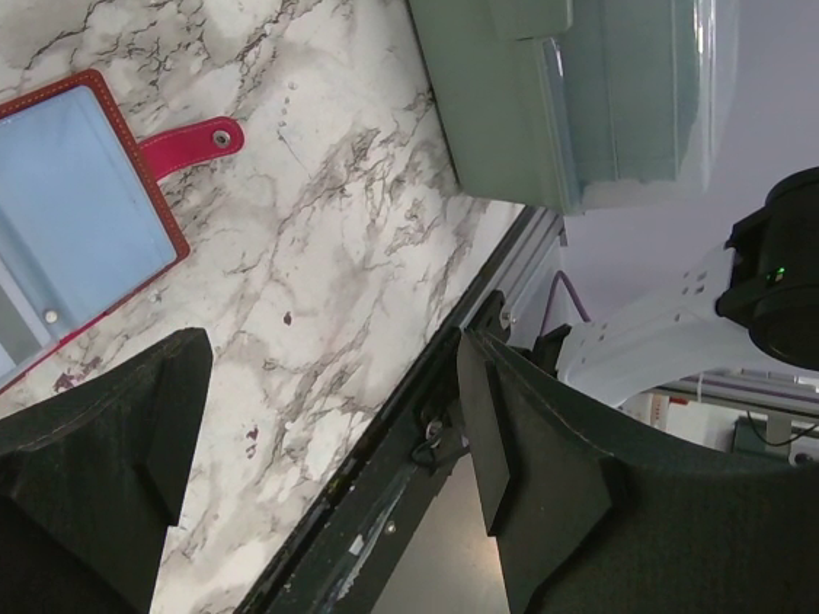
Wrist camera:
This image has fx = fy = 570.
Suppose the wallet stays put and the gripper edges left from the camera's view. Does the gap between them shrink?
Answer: yes
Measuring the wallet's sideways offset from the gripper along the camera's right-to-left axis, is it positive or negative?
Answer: positive
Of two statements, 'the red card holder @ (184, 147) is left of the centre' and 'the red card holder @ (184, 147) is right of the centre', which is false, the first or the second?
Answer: the second
